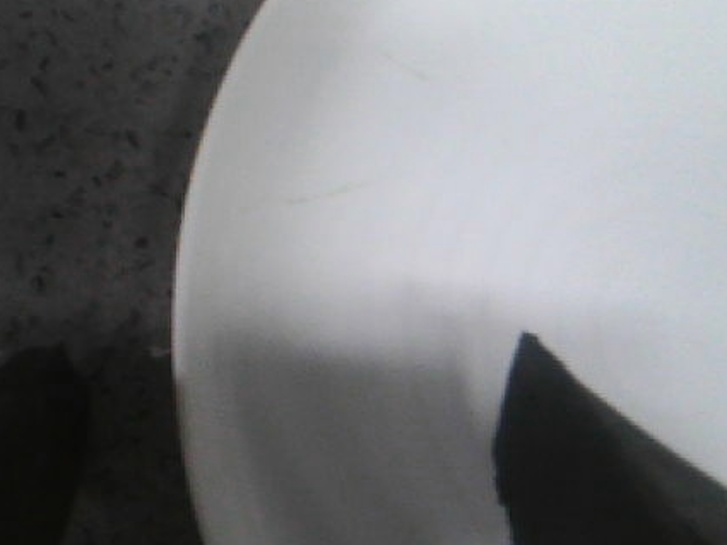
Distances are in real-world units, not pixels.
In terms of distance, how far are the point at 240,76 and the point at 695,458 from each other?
10.8 centimetres

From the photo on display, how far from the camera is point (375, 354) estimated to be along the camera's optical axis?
0.470 feet

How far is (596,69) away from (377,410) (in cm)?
7.6

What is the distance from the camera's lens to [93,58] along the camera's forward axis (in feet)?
0.441

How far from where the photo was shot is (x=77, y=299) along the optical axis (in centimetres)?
13.1

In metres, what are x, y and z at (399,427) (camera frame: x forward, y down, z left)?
(0.145, 0.026, -0.006)

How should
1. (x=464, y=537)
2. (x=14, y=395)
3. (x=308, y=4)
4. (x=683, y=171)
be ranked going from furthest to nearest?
(x=683, y=171) > (x=464, y=537) > (x=308, y=4) > (x=14, y=395)

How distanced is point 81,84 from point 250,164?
3.4 cm

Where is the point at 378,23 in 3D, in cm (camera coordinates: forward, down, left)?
(14.0, -4.2, -0.3)

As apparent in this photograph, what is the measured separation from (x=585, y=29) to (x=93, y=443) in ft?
0.377

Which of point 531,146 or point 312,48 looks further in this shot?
point 531,146

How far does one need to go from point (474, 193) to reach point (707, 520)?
0.261 ft

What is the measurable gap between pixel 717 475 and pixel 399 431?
0.201 feet

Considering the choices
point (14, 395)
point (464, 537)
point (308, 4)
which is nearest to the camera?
point (14, 395)

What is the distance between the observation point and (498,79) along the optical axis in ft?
0.505

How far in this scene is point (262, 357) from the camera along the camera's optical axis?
0.438ft

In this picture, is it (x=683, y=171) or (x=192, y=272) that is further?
(x=683, y=171)

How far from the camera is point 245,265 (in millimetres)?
129

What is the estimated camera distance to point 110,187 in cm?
13.4

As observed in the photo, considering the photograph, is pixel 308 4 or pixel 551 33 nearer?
pixel 308 4

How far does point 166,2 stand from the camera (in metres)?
0.139

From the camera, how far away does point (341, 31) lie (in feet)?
0.439

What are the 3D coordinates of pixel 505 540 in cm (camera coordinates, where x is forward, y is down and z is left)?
(14.7, 4.5, -2.3)
